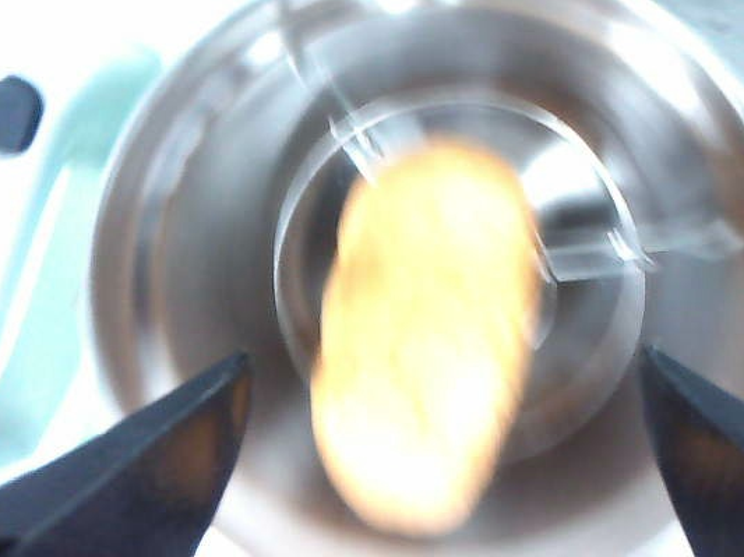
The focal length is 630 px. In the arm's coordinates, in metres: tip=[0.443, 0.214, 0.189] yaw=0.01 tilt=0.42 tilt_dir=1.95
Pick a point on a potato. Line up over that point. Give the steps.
Potato: at (426, 335)
Where the gripper would land: (464, 349)
Offset right in the picture ≈ -0.010 m
Offset up in the picture ≈ 0.003 m
Picture right, in the arm's axes = (cos(yaw), sin(yaw)) = (cos(0.01), sin(0.01)) = (1.000, 0.010)
Picture up, in the arm's axes = (-sin(yaw), cos(yaw)) = (-0.010, 1.000)
Move = offset right * picture right + offset up * picture up = -0.010 * (1.000, 0.010) + 0.003 * (-0.010, 1.000) = (-0.010, 0.003) m
New position = tip + move = (0.443, 0.214) + (-0.010, 0.003) = (0.433, 0.217) m
Length of the move = sqrt((-0.010)^2 + 0.003^2) = 0.010 m
Lined up before moving (within 0.02 m)? 0.010 < 0.02, so yes
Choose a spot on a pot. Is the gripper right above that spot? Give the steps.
Pot: at (197, 238)
Where the gripper would land: (464, 349)
Offset right in the picture ≈ -0.072 m
Offset up in the picture ≈ 0.026 m
Picture right, in the arm's axes = (cos(yaw), sin(yaw)) = (cos(0.01), sin(0.01)) = (1.000, 0.010)
Picture up, in the arm's axes = (-sin(yaw), cos(yaw)) = (-0.010, 1.000)
Move = offset right * picture right + offset up * picture up = -0.072 * (1.000, 0.010) + 0.026 * (-0.010, 1.000) = (-0.072, 0.025) m
New position = tip + move = (0.443, 0.214) + (-0.072, 0.025) = (0.371, 0.239) m
Length of the move = sqrt((-0.072)^2 + 0.025^2) = 0.076 m
Lined up (within 0.02 m)? 0.076 >= 0.02, so no
